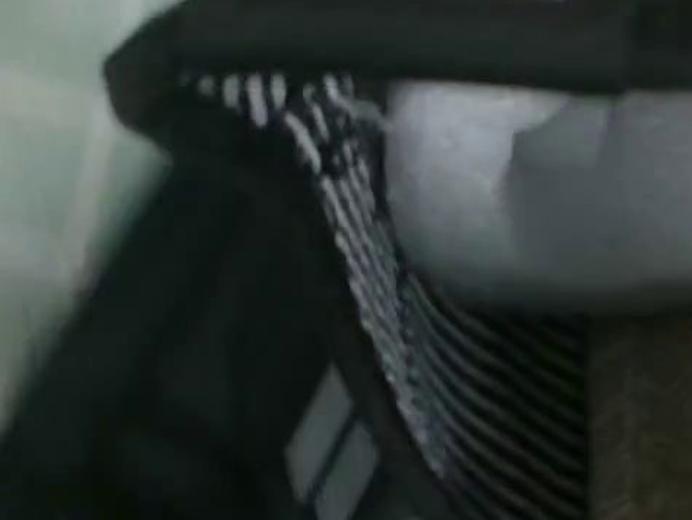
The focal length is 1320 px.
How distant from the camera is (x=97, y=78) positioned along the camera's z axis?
352mm

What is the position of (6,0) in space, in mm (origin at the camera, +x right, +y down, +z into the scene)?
(-88, -68, 364)

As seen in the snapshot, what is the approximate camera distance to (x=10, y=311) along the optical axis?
0.356m

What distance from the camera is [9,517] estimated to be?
0.258 meters

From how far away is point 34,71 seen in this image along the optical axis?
14.12 inches

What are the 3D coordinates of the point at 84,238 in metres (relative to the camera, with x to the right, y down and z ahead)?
(-0.067, -0.005, 0.349)

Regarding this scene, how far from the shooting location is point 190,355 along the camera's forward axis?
26.7cm

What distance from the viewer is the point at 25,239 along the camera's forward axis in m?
0.356

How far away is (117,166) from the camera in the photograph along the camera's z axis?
0.346 metres

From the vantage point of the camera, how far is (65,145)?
35.3 centimetres

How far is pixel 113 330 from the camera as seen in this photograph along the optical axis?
273mm
